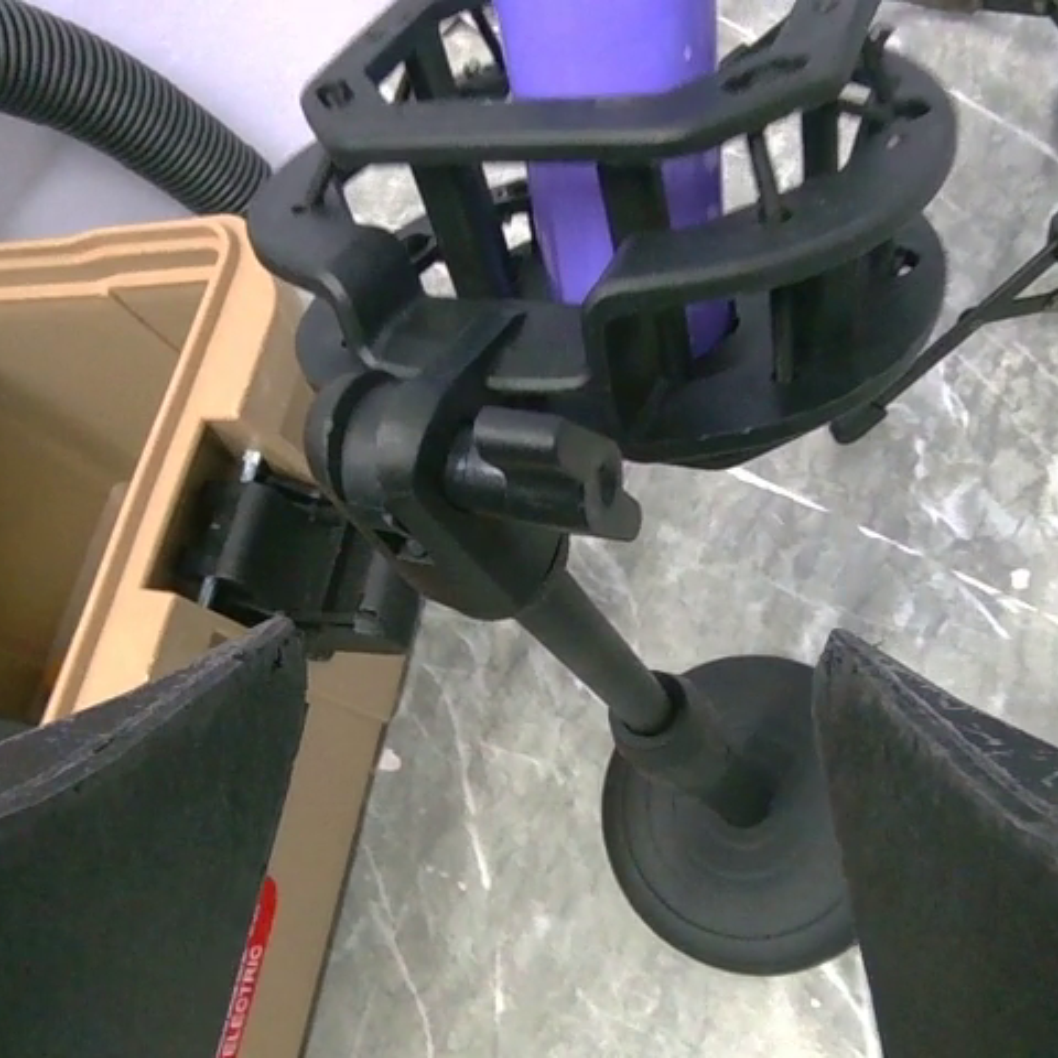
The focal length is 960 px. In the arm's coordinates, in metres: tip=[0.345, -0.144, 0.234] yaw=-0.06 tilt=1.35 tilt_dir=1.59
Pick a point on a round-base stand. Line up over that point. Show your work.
Round-base stand: at (732, 887)
Where the gripper would land: (558, 646)
Gap right in the picture ≈ -0.018 m, after correcting for the viewing angle (in raw pixels, the point is right of the landing spot)
Gap up in the picture ≈ -0.016 m
Picture right, in the arm's axes = (cos(yaw), sin(yaw)) = (cos(-0.06), sin(-0.06)) = (0.998, -0.060)
Picture up, in the arm's axes = (-sin(yaw), cos(yaw)) = (0.060, 0.998)
Move = gap right × picture right + gap up × picture up = -0.018 × (0.998, -0.060) + (-0.016) × (0.060, 0.998) = (-0.019, -0.015) m
Goal = tip + move = (0.345, -0.144) + (-0.019, -0.015) = (0.326, -0.159) m
Distance to move = √((-0.019)² + (-0.015)²) = 0.024 m
Lined up to begin with (within 0.02 m)? 0.024 ≥ 0.02, so no
